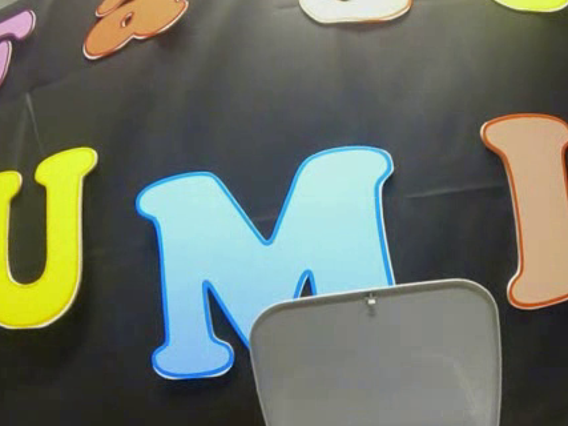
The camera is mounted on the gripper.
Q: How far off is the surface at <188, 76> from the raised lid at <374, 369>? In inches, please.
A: I'd say 21.4 in.
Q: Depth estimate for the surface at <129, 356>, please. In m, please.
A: It's roughly 0.538 m from the lens.
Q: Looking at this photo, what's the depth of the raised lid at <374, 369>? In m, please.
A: That's 0.287 m.
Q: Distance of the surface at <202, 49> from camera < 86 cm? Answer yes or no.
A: Yes.
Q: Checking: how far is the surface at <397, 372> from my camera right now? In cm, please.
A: The camera is 28.4 cm from the surface at <397, 372>.
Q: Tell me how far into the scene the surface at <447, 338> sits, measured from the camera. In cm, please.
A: Looks like 27.8 cm.
